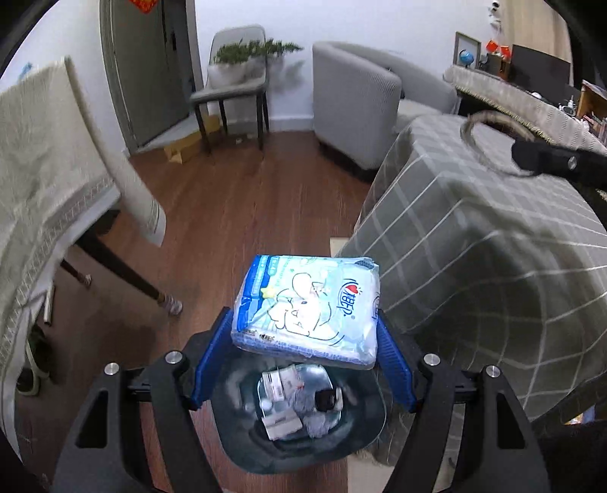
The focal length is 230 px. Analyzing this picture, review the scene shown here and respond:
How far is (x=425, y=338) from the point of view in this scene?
26.3 centimetres

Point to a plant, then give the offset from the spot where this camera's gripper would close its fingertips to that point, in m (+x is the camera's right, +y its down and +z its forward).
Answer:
(231,83), offset (-0.378, -0.945, 0.854)

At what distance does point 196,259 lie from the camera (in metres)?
0.77

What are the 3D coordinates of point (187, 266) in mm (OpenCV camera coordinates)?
(-402, 52, 752)

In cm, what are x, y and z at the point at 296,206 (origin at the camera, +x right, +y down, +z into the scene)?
(-2.0, -18.2, 94.3)

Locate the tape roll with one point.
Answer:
[489,140]

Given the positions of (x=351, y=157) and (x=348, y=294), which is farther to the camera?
(x=351, y=157)

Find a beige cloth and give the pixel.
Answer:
[49,163]

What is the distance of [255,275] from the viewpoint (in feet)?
0.40

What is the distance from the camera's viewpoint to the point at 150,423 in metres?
0.40

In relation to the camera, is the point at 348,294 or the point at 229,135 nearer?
the point at 348,294

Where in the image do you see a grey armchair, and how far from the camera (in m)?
[357, 102], 0.800 m

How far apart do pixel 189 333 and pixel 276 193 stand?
2.222 ft

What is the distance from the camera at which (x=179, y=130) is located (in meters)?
1.76

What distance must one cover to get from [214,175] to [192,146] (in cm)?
39.1

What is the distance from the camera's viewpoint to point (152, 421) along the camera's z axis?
1.330ft

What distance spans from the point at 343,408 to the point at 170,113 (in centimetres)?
269.5

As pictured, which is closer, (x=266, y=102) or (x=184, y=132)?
(x=266, y=102)

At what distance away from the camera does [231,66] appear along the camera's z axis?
2.903ft

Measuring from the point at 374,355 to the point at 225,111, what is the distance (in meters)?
1.77

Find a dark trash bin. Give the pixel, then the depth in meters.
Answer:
[300, 421], 0.398 meters

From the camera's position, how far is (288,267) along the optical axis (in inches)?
4.84
